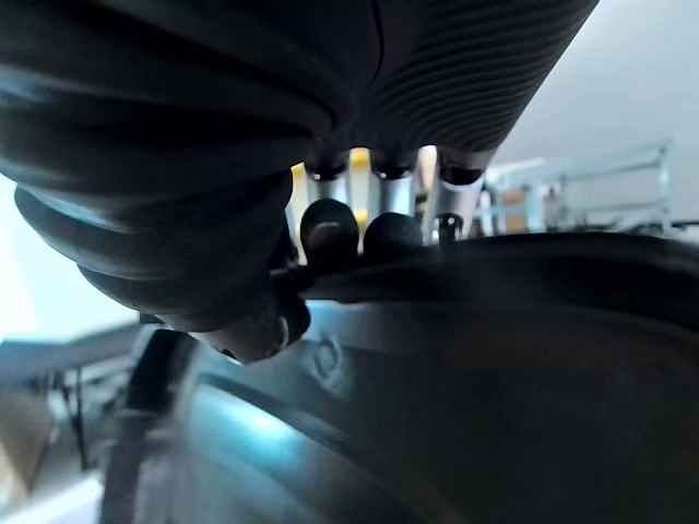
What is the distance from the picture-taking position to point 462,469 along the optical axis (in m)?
0.090

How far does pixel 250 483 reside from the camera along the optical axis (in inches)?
5.33

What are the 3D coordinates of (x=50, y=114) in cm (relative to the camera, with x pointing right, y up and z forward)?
(-3.5, 2.0, 4.0)

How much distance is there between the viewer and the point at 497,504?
84 millimetres

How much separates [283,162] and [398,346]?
68 millimetres

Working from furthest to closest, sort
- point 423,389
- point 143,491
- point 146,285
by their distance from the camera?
point 143,491 > point 423,389 > point 146,285

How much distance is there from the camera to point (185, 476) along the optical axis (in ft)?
0.522

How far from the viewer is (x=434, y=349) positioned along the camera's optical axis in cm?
9.8

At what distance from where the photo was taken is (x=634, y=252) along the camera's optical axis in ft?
0.239

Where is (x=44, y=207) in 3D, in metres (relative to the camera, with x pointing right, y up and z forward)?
(-0.049, 0.011, 0.054)

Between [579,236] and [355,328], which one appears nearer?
[579,236]

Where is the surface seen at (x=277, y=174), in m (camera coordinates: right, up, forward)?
(-0.012, 0.020, 0.064)

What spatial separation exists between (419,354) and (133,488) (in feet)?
0.661

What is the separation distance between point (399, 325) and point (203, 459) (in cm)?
11.6

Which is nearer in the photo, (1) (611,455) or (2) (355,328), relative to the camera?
(1) (611,455)

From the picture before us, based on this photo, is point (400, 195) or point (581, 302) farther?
point (400, 195)

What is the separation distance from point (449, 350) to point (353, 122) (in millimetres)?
67

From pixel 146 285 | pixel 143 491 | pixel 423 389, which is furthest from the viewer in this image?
pixel 143 491

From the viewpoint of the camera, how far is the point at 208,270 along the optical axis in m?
0.066

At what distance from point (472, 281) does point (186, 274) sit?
71 mm

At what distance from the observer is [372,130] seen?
86mm

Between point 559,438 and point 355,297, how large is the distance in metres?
0.066

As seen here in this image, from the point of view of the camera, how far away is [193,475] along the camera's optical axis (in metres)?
0.155
